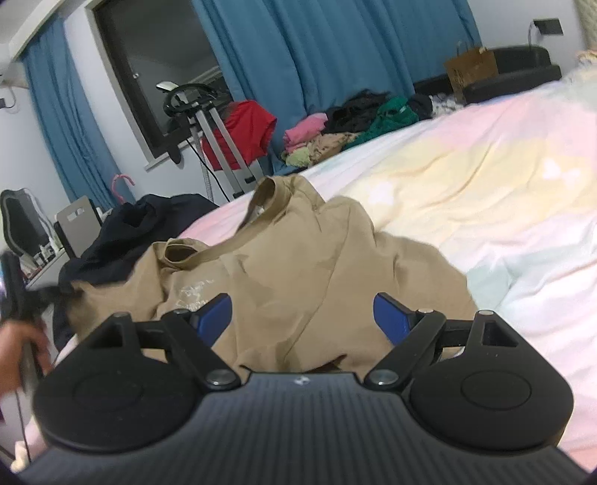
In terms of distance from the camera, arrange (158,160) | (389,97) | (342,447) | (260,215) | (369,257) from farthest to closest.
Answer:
(158,160) > (389,97) > (260,215) > (369,257) > (342,447)

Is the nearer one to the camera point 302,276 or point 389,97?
point 302,276

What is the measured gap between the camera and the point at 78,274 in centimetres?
45.4

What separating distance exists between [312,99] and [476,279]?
55.89 inches

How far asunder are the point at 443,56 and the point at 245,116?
1319mm

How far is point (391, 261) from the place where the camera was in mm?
236

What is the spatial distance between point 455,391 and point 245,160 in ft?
4.192

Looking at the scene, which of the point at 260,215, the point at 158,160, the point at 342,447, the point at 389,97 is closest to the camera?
the point at 342,447

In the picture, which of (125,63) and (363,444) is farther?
(125,63)

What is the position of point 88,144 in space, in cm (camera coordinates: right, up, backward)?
(-151.2, 62.3, -143.9)

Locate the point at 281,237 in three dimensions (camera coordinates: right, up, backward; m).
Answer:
(-0.028, -0.004, -0.335)

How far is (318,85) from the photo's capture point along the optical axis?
4.565 ft

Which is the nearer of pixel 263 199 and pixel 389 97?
pixel 263 199

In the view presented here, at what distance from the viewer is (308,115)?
1412mm

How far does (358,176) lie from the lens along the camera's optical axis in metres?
0.421

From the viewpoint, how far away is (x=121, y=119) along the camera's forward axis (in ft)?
4.892

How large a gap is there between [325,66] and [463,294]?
1.549 m

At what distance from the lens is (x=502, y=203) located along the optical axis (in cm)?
27.5

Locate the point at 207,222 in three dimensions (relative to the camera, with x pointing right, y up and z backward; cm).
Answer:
(-21.0, 2.4, -57.9)

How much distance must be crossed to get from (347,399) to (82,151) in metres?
2.178

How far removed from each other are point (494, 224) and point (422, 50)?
1639mm

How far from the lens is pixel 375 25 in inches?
50.46

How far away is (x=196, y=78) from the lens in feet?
4.933
